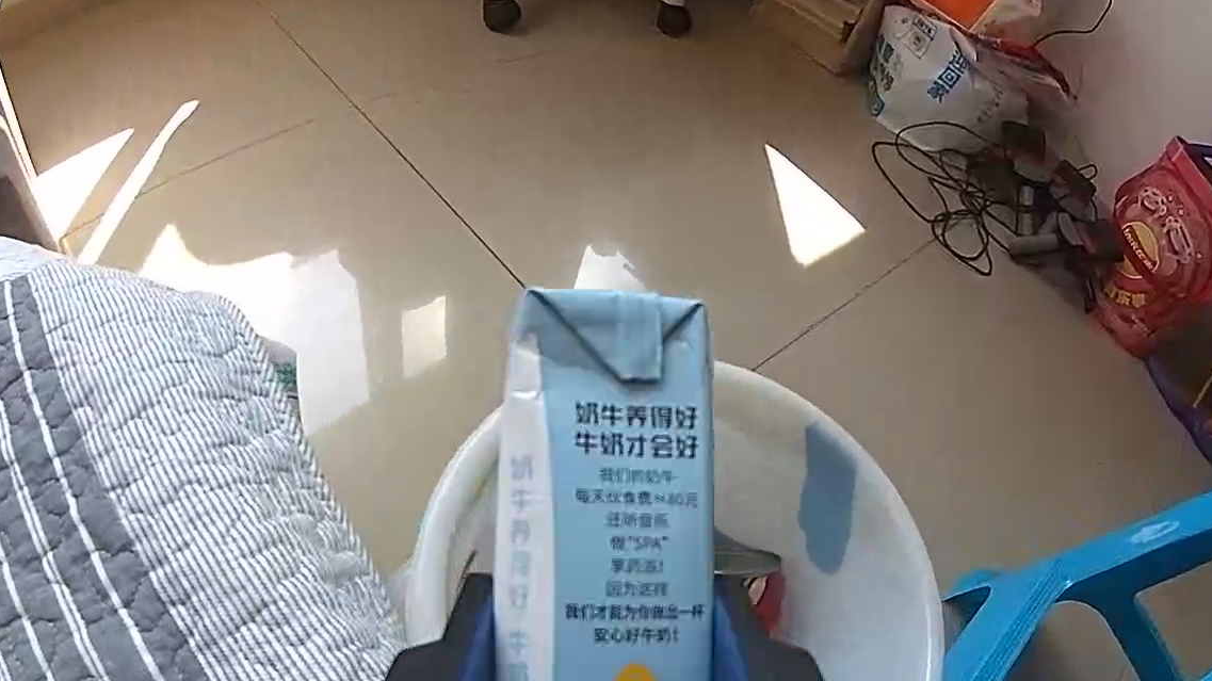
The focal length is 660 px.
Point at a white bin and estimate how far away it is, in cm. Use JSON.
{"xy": [874, 614], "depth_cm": 24.2}
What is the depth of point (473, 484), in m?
0.199
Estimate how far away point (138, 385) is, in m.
0.223
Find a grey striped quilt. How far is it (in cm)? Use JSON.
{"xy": [42, 527], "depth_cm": 18.6}
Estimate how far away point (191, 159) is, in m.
0.651
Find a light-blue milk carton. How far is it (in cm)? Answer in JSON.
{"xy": [603, 570], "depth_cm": 10.7}
